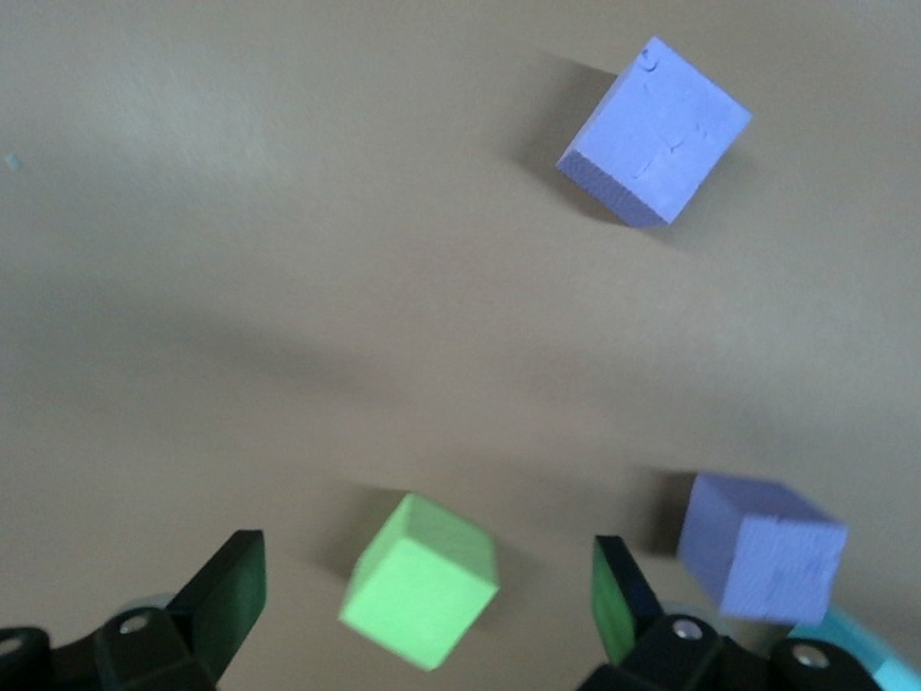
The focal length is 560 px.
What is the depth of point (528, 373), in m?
0.338
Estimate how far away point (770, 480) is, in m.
0.352
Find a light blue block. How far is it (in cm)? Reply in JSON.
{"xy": [839, 629], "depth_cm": 33.3}
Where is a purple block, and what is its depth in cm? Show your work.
Pixel: (664, 125)
Edges: (602, 99), (703, 178)
Size in the image = sqrt((703 - 602)^2 + (178 - 99)^2) = 128 px
True size ≈ 6.0 cm
Distance from the camera = focal length * true size / size in the image = 560 * 6.0 / 128 = 26.2 cm
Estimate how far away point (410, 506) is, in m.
0.328
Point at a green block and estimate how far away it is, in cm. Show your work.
Pixel: (423, 582)
Edges: (381, 645), (464, 520)
Size in the image = sqrt((464 - 381)^2 + (645 - 520)^2) = 150 px
True size ≈ 8.3 cm
Distance from the camera = focal length * true size / size in the image = 560 * 8.3 / 150 = 31.0 cm
